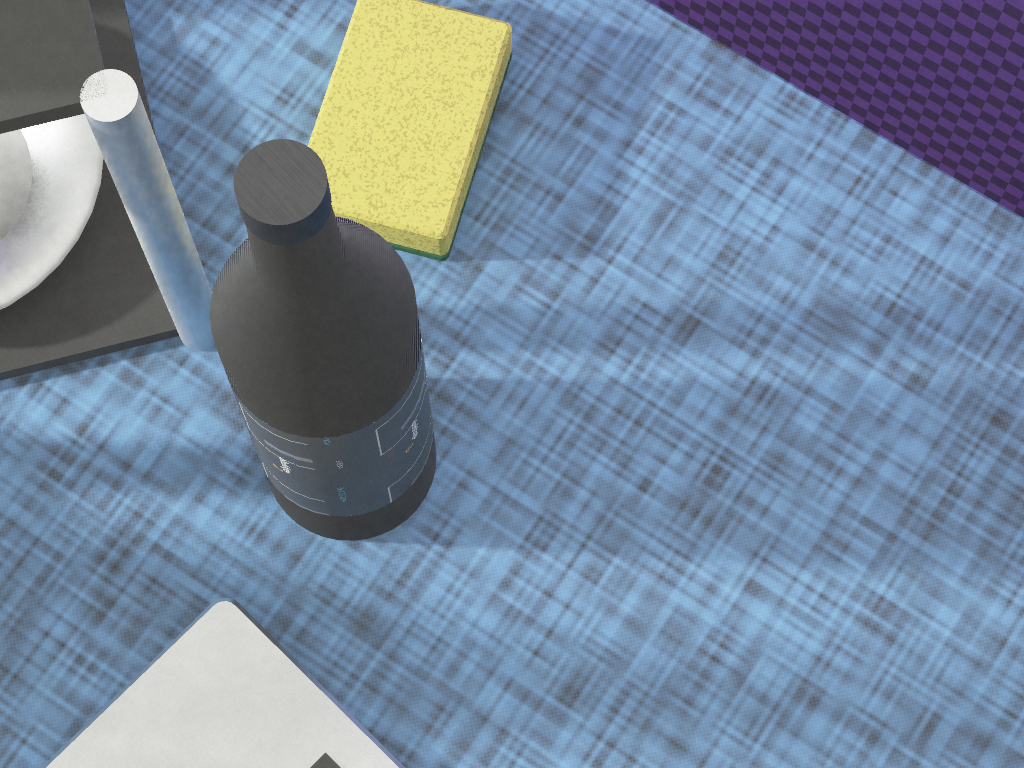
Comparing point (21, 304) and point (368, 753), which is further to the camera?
point (21, 304)

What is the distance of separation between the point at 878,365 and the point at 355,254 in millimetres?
319

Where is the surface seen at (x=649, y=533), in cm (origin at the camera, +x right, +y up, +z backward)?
(6.0, -6.6, -99.8)

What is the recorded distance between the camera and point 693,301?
40.68 inches

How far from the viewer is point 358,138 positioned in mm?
1029

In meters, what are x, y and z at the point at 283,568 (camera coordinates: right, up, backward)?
(-0.100, -0.081, -0.994)

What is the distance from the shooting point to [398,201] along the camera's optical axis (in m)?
1.018

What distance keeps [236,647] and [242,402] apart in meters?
0.154

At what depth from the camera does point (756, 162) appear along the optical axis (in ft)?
3.462

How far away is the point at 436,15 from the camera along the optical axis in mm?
1048

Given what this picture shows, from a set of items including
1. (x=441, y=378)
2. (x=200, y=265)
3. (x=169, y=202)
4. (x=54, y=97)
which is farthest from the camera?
(x=441, y=378)

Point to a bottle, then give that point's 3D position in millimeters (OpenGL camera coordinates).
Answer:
[323,352], at (-66, 11, -802)

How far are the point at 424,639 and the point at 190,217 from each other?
0.745ft

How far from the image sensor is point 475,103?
3.391ft

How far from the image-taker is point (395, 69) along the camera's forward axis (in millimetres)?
1040

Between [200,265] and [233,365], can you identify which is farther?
[200,265]

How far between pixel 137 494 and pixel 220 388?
60 millimetres

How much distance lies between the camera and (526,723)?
0.971 meters
